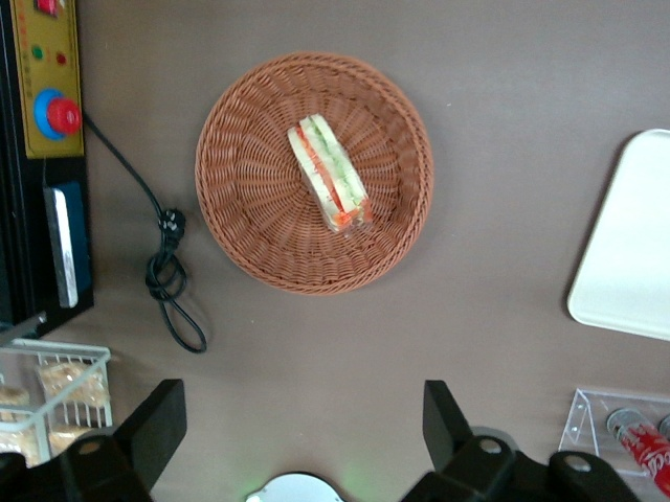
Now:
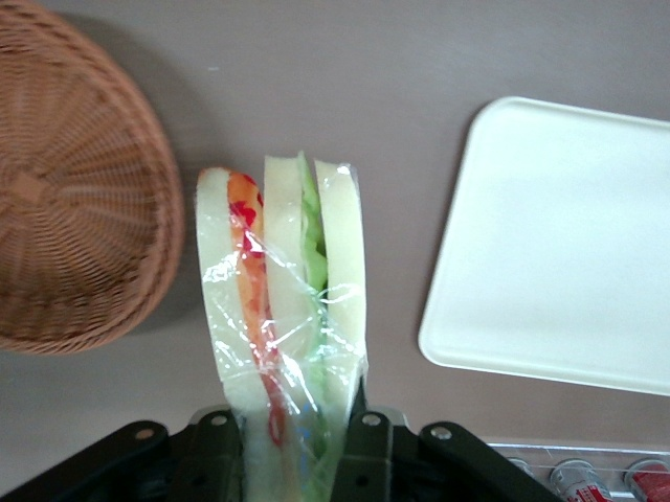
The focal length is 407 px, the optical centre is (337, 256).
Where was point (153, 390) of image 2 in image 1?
[357, 334]
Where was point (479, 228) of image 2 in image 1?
[622, 220]
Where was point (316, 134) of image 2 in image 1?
[512, 150]
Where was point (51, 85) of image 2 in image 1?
[346, 112]
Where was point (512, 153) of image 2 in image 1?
[651, 167]
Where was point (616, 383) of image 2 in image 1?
out of view
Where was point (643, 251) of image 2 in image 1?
out of view
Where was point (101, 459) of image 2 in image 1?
on the gripper
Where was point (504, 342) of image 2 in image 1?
[631, 308]
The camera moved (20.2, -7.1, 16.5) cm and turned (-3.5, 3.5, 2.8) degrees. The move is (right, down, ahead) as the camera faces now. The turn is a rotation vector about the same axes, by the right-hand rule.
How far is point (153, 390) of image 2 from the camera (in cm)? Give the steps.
Match in image 1: (357, 334)
Lens distortion: small
With the camera's turn undone = (357, 334) rotated by (3.5, -3.5, -2.8) degrees = (335, 308)
Disparity in x = 335 - 153 = 182 px
Pixels from centre = 335 - 337 = -2 px
Depth = (focal length × move right - pixels from centre × move ahead) / disparity = (407 × 20.2 - (-2) × 16.5) / 182 = (8221.4 - (-33)) / 182 = 8254.4 / 182 = 45.4 cm
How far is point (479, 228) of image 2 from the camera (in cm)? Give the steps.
Match in image 1: (622, 220)
Lens distortion: small
With the camera's turn undone = (622, 220) rotated by (3.5, -3.5, -2.8) degrees = (586, 184)
Disparity in x = 586 - 479 = 107 px
Pixels from centre = 586 - 337 = 249 px
Depth = (focal length × move right - pixels from centre × move ahead) / disparity = (407 × 20.2 - 249 × 16.5) / 107 = (8221.4 - 4108.5) / 107 = 4112.9 / 107 = 38.4 cm
